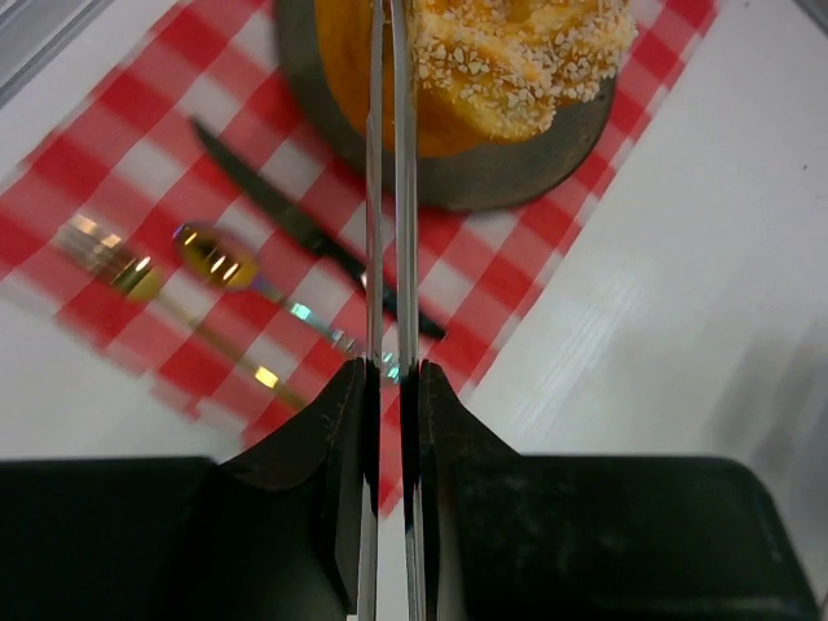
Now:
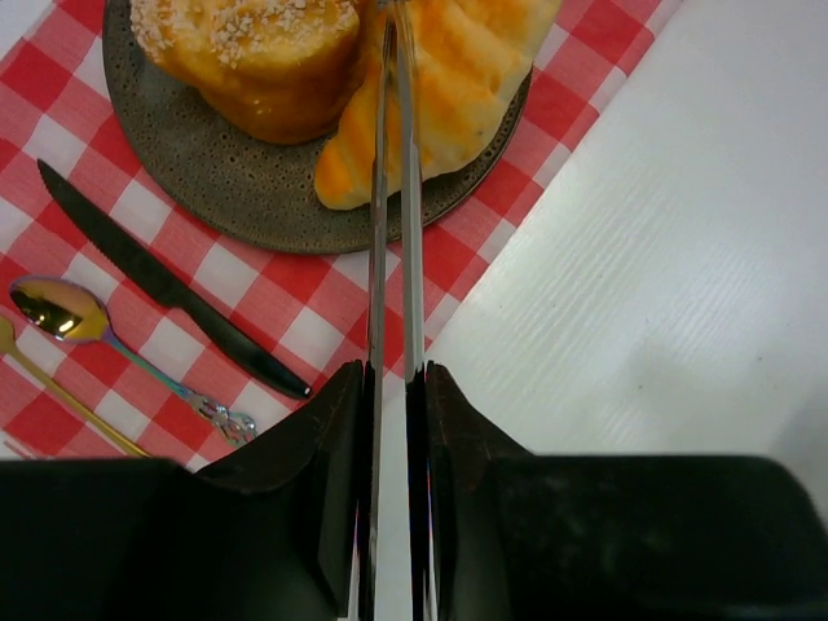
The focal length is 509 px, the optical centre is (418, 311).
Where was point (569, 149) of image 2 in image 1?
[633, 142]
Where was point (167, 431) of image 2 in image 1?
[316, 372]
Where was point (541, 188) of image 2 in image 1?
[614, 171]
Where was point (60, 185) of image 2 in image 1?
[213, 140]
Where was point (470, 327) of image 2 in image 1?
[567, 280]
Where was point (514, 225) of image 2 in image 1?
[597, 199]
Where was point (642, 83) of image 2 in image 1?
[677, 99]
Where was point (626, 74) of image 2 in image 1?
[668, 90]
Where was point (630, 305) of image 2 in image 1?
[677, 266]
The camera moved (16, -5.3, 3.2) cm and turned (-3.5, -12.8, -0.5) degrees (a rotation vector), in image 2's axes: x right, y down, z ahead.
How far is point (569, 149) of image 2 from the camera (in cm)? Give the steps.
In image 1: (633, 142)
Lens distortion: small
With the camera's turn undone = (633, 142) rotated by (3.5, 12.8, 0.5) degrees = (794, 83)
Shift in x = 794 − 569 = 225 px
Pixels from centre = 794 − 418 = 376 px
Depth = (focal length × move right − pixels from centre × move ahead) / shift = (509 × 16 − 376 × 3.2) / 225 = (8144 − 1203.2) / 225 = 6940.8 / 225 = 30.8 cm
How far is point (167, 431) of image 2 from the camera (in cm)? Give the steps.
In image 1: (316, 372)
Lens distortion: small
With the camera's turn undone = (316, 372) rotated by (3.5, 12.8, 0.5) degrees = (431, 339)
Shift in x = 431 − 167 = 264 px
Pixels from centre = 431 − 418 = 13 px
Depth = (focal length × move right − pixels from centre × move ahead) / shift = (509 × 16 − 13 × 3.2) / 264 = (8144 − 41.6) / 264 = 8102.4 / 264 = 30.7 cm
